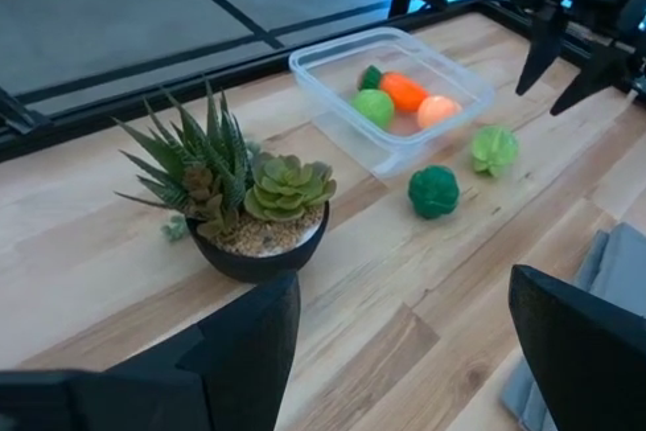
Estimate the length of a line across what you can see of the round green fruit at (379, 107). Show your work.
Physical span ~ 4.6 cm
Opposite edges: (358, 93), (393, 117)
Span in pixels = sqrt((393 - 358)**2 + (117 - 93)**2) = 42 px
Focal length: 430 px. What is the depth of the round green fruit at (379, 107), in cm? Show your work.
Depth = focal length * physical span / span in pixels = 430 * 4.6 / 42 = 47.1 cm
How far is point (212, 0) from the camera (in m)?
2.479
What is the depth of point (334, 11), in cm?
267.6
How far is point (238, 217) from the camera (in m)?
0.287
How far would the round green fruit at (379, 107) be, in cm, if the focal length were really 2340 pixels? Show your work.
Depth = focal length * physical span / span in pixels = 2340 * 4.6 / 42 = 256.3 cm
